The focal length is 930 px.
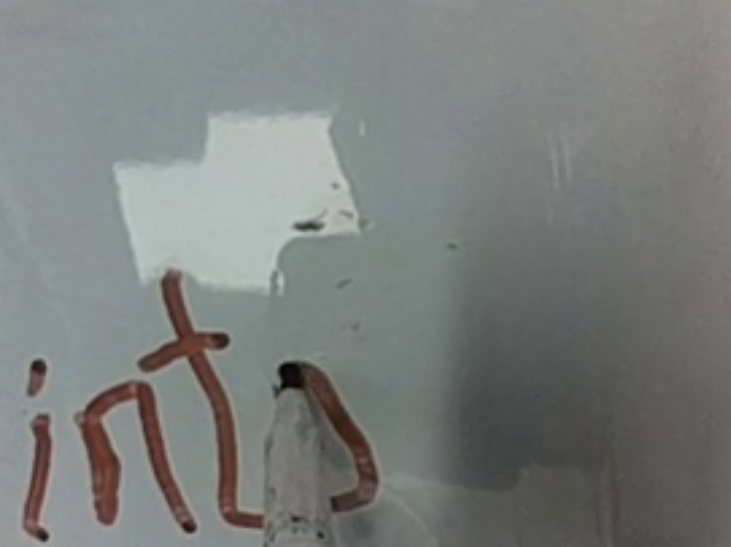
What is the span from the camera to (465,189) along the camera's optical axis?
134 mm

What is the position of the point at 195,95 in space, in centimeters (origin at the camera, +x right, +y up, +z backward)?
(-2.5, 2.6, -13.3)

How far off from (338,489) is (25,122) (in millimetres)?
77

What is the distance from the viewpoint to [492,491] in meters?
0.147

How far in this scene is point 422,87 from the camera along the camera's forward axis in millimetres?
130

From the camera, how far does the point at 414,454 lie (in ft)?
0.479

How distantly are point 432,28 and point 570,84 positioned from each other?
2.1cm

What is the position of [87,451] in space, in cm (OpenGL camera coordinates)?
(-4.7, -3.0, -15.0)

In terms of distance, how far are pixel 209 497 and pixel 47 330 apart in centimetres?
3.9

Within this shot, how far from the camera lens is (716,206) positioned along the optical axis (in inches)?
5.20

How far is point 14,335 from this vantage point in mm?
146

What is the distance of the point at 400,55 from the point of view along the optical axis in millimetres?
129

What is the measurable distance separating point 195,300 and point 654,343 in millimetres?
71

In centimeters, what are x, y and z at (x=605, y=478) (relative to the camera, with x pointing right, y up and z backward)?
(3.9, -3.3, -14.5)

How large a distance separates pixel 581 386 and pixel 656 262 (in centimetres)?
2.2

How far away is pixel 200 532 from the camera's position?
0.153 m

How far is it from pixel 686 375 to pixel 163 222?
0.084 metres

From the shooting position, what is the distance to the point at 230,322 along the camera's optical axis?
5.60 inches
